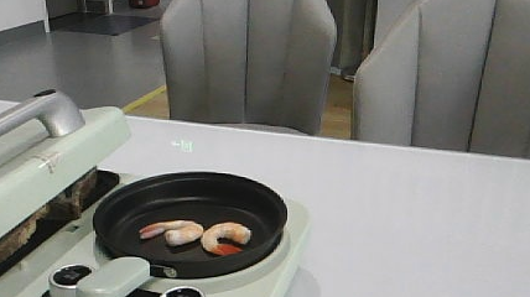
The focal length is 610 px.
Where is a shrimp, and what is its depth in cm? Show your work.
Position in the image: (233, 232)
Edge pixels: (201, 242), (250, 235)
Apparent size = √((250 − 201)² + (242 − 235)²) = 49 px
True size ≈ 4.1 cm
Distance from the camera = focal length × true size ÷ apparent size = 610 × 4.1 ÷ 49 = 51.0 cm
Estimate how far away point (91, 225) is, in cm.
53.5
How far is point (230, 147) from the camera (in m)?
0.872
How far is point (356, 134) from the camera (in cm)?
125.6
